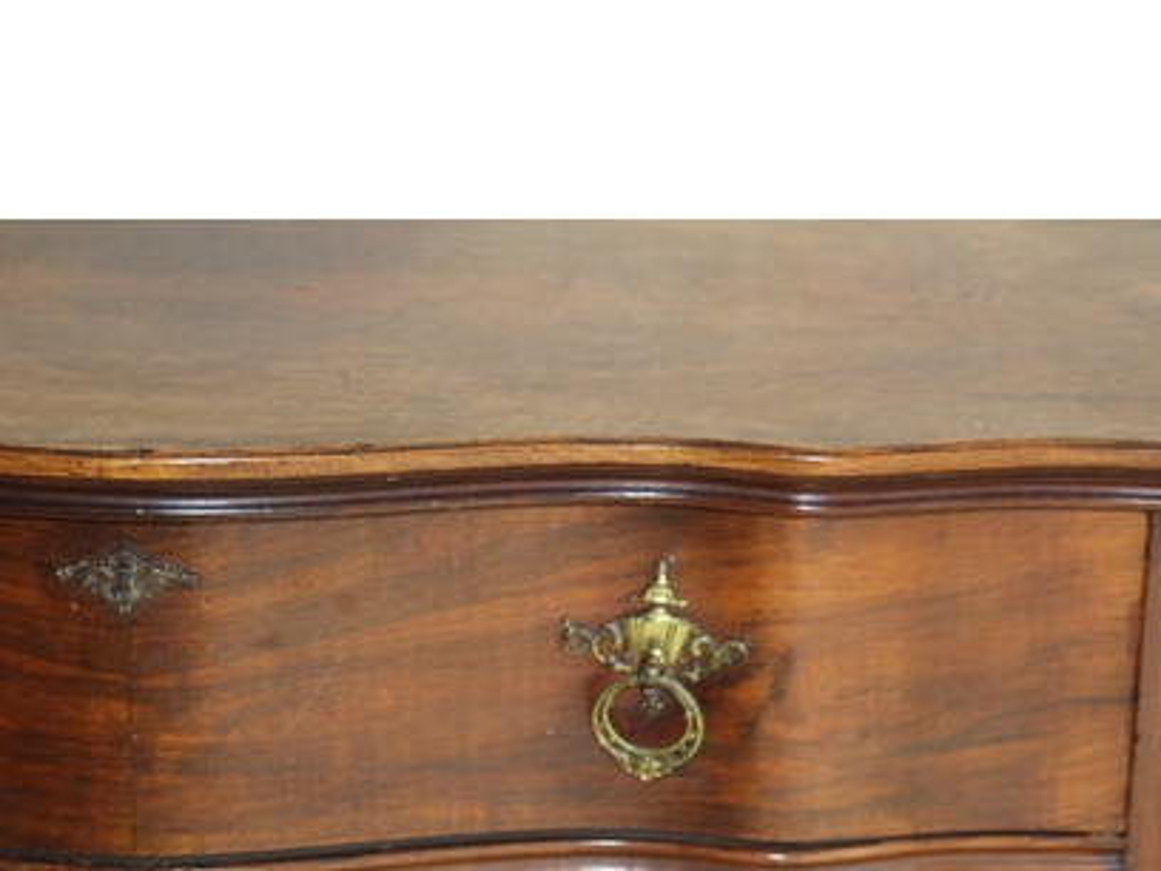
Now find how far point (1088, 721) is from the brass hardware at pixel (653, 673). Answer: 0.6 feet.
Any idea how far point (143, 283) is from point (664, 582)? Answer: 1.1 feet.
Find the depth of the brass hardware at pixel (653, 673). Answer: 5.3 feet.
